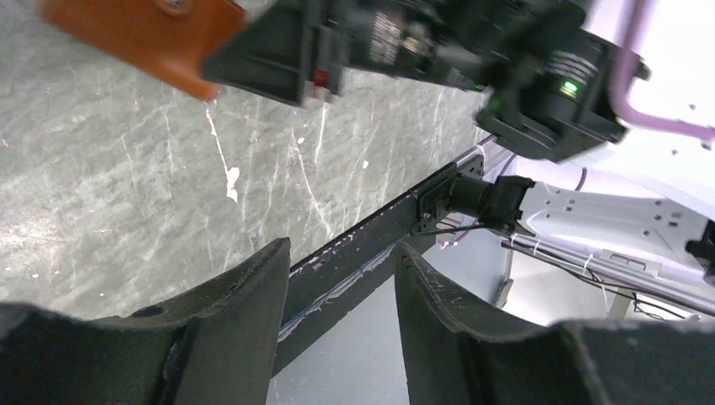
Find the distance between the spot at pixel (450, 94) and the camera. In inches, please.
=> Close to 21.6 inches.
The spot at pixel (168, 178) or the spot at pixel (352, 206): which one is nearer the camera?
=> Going with the spot at pixel (168, 178).
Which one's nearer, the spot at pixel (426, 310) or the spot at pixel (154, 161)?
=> That's the spot at pixel (426, 310).
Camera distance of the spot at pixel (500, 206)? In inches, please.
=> The spot at pixel (500, 206) sits about 20.9 inches away.
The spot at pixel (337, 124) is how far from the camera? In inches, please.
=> 15.8 inches, roughly.
